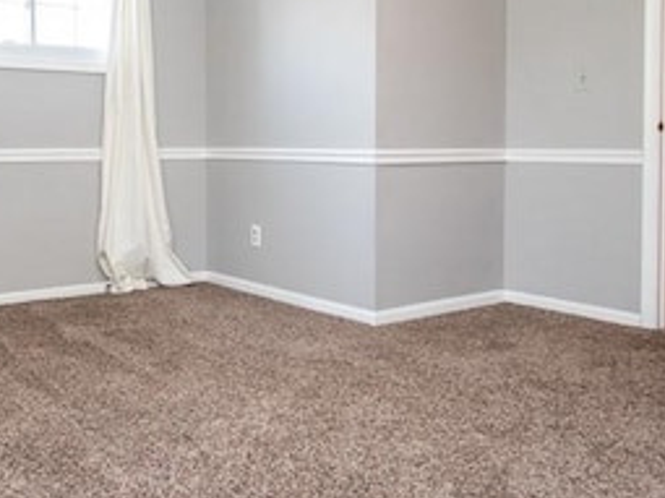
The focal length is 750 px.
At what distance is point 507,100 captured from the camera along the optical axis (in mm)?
4044

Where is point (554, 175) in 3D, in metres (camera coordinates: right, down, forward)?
(1.06, -0.39, 3.95)

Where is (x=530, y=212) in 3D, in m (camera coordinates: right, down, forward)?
(0.96, -0.22, 4.05)

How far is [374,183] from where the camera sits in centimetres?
349

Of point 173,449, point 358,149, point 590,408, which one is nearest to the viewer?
point 173,449

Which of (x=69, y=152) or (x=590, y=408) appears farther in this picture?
(x=69, y=152)

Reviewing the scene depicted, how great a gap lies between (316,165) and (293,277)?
1.98 ft

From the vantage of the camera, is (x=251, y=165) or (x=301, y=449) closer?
(x=301, y=449)

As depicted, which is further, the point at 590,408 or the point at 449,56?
the point at 449,56

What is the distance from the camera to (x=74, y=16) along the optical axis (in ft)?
12.5

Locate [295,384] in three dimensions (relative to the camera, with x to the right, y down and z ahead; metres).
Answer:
(-0.14, 0.44, 2.66)

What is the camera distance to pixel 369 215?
11.6 feet

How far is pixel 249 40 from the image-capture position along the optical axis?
13.2 feet

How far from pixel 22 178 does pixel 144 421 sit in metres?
1.98

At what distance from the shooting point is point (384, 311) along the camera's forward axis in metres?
3.58

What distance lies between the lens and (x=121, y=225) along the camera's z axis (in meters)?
4.02

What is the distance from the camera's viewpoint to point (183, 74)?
4.26m

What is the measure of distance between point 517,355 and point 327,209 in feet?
3.58

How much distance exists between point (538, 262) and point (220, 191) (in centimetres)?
172

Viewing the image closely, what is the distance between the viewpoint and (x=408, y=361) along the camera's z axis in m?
3.01

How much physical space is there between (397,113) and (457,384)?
133cm

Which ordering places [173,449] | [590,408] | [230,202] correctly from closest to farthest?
[173,449]
[590,408]
[230,202]

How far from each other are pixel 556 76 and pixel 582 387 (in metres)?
1.72
